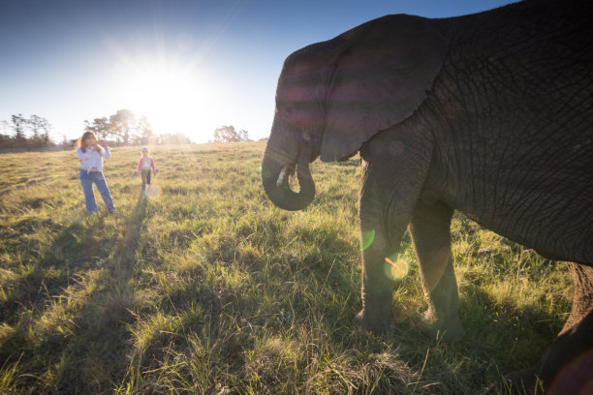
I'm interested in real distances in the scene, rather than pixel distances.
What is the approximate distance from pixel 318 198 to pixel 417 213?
3.56 meters

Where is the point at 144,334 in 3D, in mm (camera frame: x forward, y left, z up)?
(1946, 1393, -1260)

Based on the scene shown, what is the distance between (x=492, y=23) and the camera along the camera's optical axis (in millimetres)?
1313

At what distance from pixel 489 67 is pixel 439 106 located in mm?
303

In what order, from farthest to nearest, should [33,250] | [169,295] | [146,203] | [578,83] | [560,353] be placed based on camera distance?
[146,203]
[33,250]
[169,295]
[560,353]
[578,83]

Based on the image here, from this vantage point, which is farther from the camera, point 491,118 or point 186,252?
point 186,252

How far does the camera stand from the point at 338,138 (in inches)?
71.1

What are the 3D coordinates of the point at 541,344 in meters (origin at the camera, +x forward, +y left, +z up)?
(1.84, -2.12, -1.27)

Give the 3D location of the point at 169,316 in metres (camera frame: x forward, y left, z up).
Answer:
(2.14, 1.29, -1.20)

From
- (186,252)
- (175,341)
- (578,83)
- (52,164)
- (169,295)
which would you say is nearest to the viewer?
(578,83)

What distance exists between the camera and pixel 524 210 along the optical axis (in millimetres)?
1289

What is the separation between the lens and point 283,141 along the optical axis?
92.5 inches

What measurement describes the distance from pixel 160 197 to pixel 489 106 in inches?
293

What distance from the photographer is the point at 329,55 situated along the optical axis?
1867 mm

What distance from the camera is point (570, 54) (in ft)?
3.57

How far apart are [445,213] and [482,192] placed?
653 millimetres

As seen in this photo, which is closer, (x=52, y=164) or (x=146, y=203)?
(x=146, y=203)

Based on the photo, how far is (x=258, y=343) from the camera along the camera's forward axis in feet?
5.88

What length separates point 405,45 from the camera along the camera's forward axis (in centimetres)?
149

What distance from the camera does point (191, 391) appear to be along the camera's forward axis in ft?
5.12

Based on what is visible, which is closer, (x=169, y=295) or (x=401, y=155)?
(x=401, y=155)

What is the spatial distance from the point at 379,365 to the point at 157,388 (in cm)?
167

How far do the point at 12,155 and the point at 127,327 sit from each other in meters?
47.6
